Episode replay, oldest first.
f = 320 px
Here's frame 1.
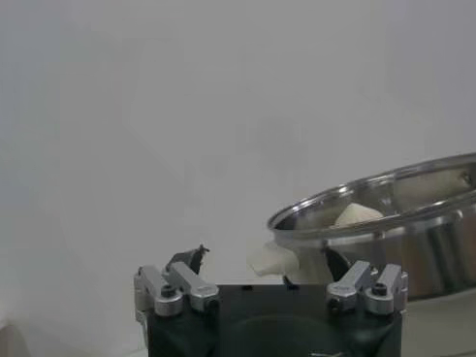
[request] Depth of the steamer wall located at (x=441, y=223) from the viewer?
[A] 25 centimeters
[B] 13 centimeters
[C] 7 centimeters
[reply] A
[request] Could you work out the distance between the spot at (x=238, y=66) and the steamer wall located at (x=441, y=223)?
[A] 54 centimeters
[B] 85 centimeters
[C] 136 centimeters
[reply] A
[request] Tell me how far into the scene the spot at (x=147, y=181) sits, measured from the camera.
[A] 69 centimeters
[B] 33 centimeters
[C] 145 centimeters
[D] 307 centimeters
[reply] A
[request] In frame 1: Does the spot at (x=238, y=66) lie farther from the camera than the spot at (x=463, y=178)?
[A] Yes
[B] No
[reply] A
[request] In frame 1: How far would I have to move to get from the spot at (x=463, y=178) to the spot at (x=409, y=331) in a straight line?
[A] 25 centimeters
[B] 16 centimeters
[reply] A
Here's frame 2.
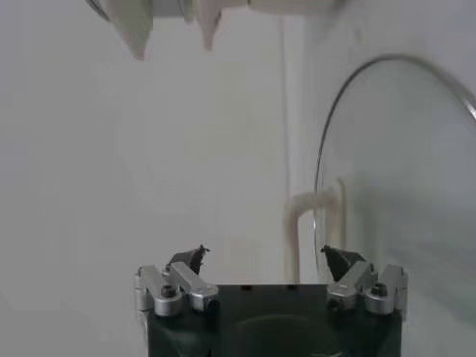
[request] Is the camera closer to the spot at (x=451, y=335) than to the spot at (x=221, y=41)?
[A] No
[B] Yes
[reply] B
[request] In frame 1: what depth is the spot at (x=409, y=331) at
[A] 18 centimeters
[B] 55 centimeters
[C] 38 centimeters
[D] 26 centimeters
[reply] D
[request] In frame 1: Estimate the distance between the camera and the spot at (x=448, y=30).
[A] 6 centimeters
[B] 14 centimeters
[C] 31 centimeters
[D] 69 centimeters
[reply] D
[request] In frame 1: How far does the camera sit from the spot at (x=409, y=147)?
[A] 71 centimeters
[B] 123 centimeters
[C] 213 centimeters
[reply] A
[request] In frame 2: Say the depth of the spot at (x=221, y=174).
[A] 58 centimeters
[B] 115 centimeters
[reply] A
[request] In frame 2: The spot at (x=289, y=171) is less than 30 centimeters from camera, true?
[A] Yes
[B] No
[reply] B
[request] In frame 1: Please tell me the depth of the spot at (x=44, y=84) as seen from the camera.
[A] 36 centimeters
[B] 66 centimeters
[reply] B
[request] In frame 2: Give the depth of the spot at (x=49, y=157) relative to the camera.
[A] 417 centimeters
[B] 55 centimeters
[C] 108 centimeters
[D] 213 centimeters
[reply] B
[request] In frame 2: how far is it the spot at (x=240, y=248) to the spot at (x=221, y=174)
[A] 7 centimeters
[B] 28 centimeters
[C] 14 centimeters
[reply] C
